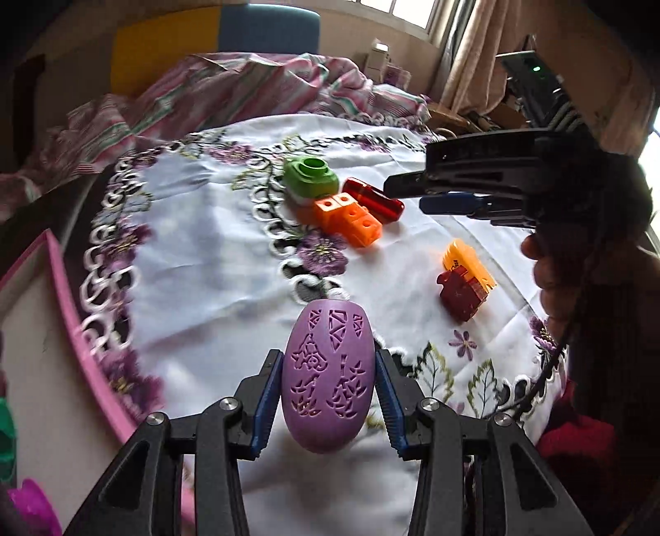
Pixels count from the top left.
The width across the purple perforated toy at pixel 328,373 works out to 39 mm.
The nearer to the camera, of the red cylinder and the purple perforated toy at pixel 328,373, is the purple perforated toy.
